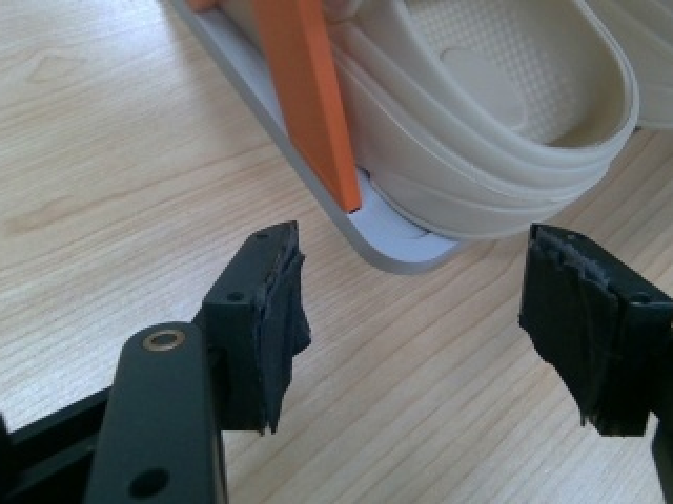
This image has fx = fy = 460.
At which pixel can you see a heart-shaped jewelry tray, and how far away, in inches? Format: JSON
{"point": null, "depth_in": null}

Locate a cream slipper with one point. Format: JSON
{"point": [467, 135]}

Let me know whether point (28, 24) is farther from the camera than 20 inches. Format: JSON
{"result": false}

